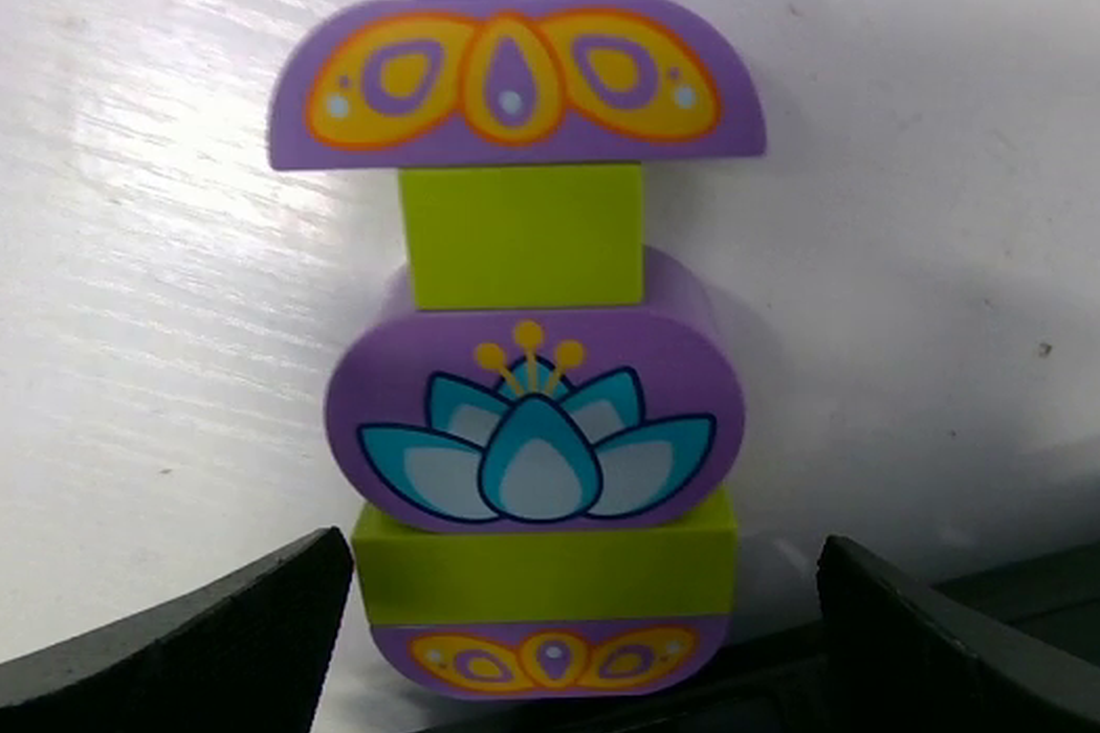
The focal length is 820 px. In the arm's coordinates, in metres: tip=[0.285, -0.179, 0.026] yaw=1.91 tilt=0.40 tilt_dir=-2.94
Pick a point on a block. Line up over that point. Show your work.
Block: at (535, 235)
Going straight down, the gripper lands at: (580, 546)
Offset right in the image ≈ -0.005 m
Offset up in the image ≈ 0.060 m
Image right, in the arm's axes = (cos(yaw), sin(yaw)) = (cos(1.91), sin(1.91)) = (-0.333, 0.943)
Image up, in the arm's axes = (-sin(yaw), cos(yaw)) = (-0.943, -0.333)
Move = offset right × image right + offset up × image up = -0.005 × (-0.333, 0.943) + 0.060 × (-0.943, -0.333) = (-0.055, -0.025) m
New position = tip + move = (0.285, -0.179) + (-0.055, -0.025) = (0.230, -0.204) m
Length of the move = √((-0.055)² + (-0.025)²) = 0.060 m
Lined up before the move (within 0.02 m)? 0.060 ≥ 0.02, so no
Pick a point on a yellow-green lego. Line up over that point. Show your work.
Yellow-green lego: at (669, 570)
Going straight down, the gripper lands at: (580, 546)
Offset right in the image ≈ 0.015 m
Offset up in the image ≈ 0.004 m
Image right, in the arm's axes = (cos(yaw), sin(yaw)) = (cos(1.91), sin(1.91)) = (-0.333, 0.943)
Image up, in the arm's axes = (-sin(yaw), cos(yaw)) = (-0.943, -0.333)
Move = offset right × image right + offset up × image up = 0.015 × (-0.333, 0.943) + 0.004 × (-0.943, -0.333) = (-0.009, 0.013) m
New position = tip + move = (0.285, -0.179) + (-0.009, 0.013) = (0.276, -0.166) m
Length of the move = √((-0.009)² + 0.013²) = 0.016 m
Lined up before the move (within 0.02 m)? 0.016 < 0.02, so yes
